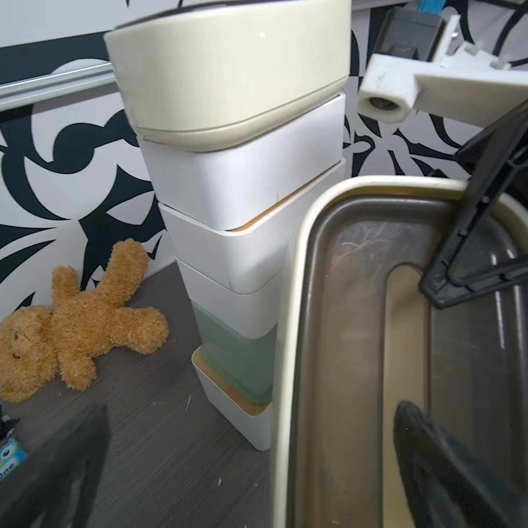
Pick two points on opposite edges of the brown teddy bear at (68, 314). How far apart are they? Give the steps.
Physical size ≈ 20.2 cm
Opposite edges: (52, 274), (95, 378)
Apparent size = √((95 − 52)² + (378 − 274)²) = 113 px
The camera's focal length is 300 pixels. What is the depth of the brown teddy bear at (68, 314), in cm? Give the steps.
Distance from the camera = focal length × physical size ÷ apparent size = 300 × 20.2 ÷ 113 = 53.6 cm
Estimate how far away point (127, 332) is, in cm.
49.4
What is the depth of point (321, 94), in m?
0.240
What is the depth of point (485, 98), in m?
0.149
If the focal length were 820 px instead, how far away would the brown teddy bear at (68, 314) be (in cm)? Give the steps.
Distance from the camera = focal length × physical size ÷ apparent size = 820 × 20.2 ÷ 113 = 146.6 cm
